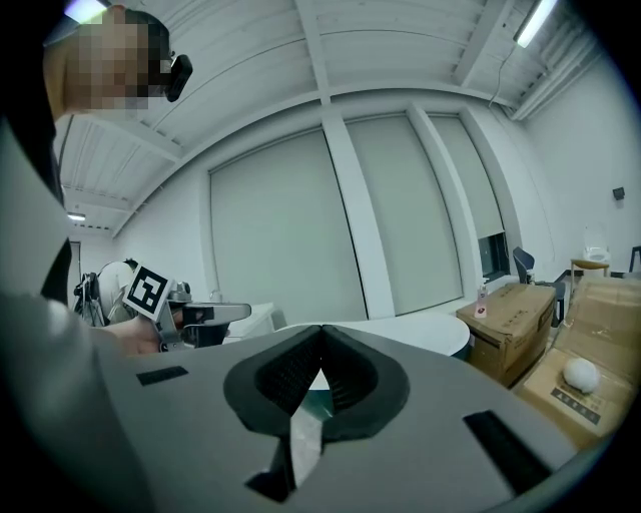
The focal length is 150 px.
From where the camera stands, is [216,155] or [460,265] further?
[216,155]

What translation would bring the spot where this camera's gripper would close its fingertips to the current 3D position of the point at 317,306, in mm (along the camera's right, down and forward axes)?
(-34, 447, 1313)

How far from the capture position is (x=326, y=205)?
1.44m

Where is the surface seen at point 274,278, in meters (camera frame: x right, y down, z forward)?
(-0.482, 0.237, 1.485)

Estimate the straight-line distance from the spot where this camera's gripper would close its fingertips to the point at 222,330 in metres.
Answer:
0.23

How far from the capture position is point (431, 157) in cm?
123.3

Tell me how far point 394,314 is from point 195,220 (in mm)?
2316

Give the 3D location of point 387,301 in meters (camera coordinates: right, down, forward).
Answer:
(0.543, 0.388, 1.175)

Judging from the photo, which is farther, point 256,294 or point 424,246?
point 256,294

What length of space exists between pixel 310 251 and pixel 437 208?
134.2 cm

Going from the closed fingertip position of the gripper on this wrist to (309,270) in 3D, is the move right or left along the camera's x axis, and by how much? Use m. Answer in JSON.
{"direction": "left", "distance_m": 0.111}

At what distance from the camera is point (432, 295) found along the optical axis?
125.4 cm

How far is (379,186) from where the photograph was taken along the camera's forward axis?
135.4 cm

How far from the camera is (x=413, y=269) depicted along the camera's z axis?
129.2cm

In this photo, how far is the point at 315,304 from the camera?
4.670 ft

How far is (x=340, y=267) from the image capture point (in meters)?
1.40

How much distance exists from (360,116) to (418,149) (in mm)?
760

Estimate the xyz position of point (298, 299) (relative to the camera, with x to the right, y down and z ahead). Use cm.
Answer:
(-23.0, 43.9, 144.7)

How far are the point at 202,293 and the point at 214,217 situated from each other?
35.96 inches

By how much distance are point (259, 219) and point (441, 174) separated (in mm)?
1946

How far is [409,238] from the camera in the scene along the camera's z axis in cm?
130.4

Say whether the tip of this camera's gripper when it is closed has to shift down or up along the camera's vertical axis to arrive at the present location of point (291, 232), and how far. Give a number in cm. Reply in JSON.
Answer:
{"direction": "up", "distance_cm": 27.0}

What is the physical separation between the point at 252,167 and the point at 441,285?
2.42 m

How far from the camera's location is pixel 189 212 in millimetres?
1481
